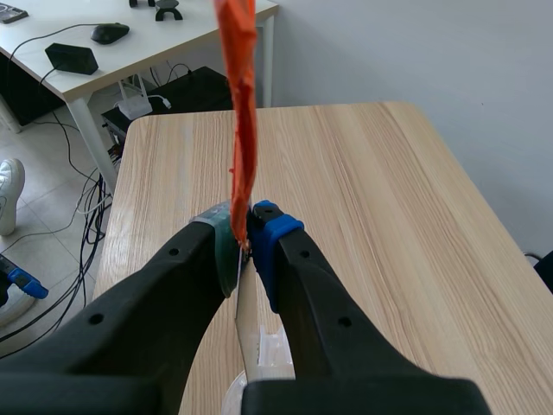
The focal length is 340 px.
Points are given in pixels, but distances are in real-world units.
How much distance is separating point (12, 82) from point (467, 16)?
194.4cm

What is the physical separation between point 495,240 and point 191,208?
465 millimetres

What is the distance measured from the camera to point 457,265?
473mm

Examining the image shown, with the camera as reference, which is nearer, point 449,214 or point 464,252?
point 464,252

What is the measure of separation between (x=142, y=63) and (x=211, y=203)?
0.511 meters

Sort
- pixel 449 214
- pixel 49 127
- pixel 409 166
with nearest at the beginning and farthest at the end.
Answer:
pixel 449 214
pixel 409 166
pixel 49 127

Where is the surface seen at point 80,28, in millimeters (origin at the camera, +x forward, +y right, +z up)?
(930, -561, 494)

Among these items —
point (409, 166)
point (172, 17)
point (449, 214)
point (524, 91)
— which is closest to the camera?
point (449, 214)

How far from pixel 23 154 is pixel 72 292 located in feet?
2.915

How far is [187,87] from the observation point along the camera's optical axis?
3.903 feet

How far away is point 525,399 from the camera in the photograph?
0.365 metres

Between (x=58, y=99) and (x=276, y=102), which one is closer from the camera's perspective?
(x=276, y=102)

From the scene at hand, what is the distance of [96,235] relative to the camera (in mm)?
1322

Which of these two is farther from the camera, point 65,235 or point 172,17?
point 65,235

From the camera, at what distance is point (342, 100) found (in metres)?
1.238

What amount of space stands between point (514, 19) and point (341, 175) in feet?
1.829

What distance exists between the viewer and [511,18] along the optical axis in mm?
734

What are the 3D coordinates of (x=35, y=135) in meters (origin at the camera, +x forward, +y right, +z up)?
(1.721, -1.270, 0.364)

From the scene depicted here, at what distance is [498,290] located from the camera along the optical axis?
450 mm

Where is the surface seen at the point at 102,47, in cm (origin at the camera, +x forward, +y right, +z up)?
(85.7, -46.1, 40.5)

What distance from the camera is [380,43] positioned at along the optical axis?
39.42 inches

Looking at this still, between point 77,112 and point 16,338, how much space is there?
80.2 cm

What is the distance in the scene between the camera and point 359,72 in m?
1.114
